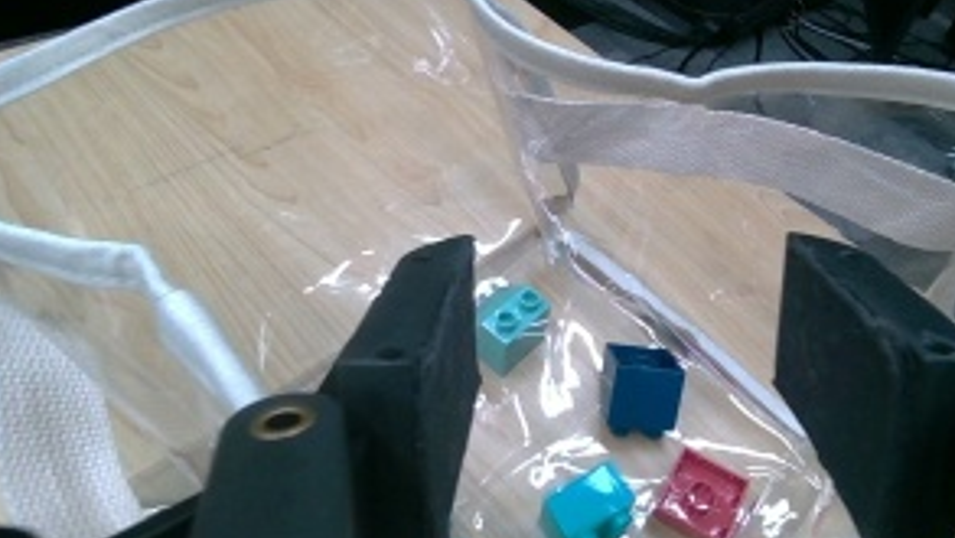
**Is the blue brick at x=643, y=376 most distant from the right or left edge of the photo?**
Left

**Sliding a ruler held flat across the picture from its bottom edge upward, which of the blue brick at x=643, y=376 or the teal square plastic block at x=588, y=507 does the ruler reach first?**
The teal square plastic block

